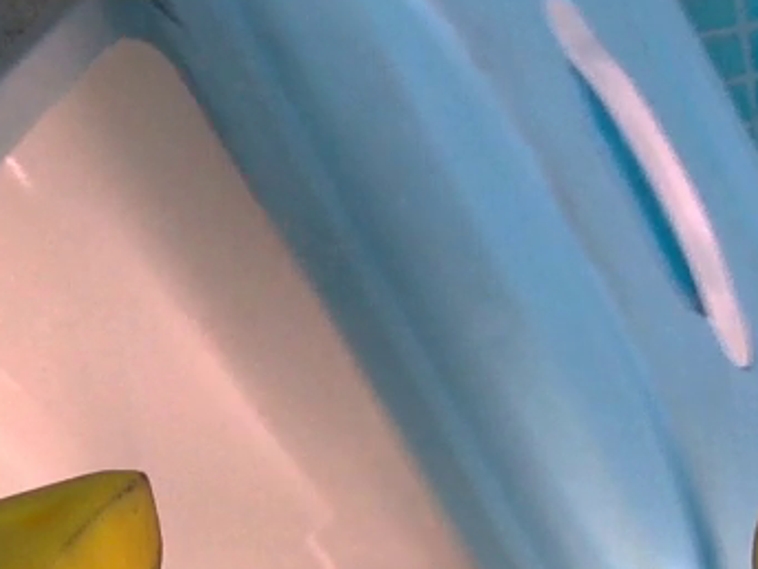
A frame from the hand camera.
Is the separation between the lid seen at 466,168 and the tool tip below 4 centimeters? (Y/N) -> N
